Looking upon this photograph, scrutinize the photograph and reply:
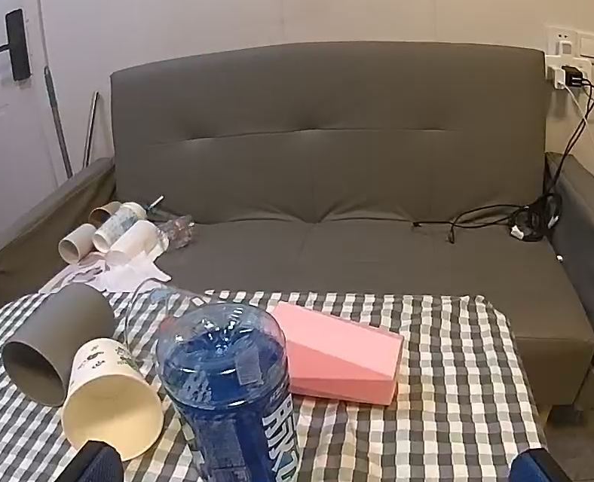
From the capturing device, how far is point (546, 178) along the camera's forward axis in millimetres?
1043

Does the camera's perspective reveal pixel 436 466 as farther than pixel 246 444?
Yes

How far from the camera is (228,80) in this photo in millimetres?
1154

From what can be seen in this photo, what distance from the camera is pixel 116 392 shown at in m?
0.285

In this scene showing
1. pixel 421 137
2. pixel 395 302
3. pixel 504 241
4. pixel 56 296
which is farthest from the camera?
pixel 421 137

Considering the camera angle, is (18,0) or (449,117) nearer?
(449,117)

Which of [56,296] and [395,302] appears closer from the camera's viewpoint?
[56,296]

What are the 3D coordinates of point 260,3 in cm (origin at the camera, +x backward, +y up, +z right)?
(-114.4, 65.0, -10.3)

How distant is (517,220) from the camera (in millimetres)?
1034

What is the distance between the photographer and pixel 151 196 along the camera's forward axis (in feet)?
4.165

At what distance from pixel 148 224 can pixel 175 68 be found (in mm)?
432

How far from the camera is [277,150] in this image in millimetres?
1166

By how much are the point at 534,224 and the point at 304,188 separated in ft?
1.882

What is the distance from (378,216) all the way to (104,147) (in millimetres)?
893

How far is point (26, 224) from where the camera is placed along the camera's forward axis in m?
0.999

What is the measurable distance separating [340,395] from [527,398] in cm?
14.6

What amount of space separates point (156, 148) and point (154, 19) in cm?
39.8

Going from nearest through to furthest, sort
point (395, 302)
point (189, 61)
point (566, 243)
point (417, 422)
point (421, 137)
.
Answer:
1. point (417, 422)
2. point (395, 302)
3. point (566, 243)
4. point (421, 137)
5. point (189, 61)

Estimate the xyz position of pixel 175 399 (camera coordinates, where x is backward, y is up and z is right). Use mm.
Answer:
(-226, -81, -64)

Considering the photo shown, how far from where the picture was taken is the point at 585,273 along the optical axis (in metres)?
0.785

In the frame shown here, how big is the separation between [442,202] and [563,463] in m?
0.666

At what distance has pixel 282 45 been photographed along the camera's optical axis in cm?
112.8

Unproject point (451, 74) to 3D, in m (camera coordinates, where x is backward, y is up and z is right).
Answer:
(-1.033, 0.414, 0.362)
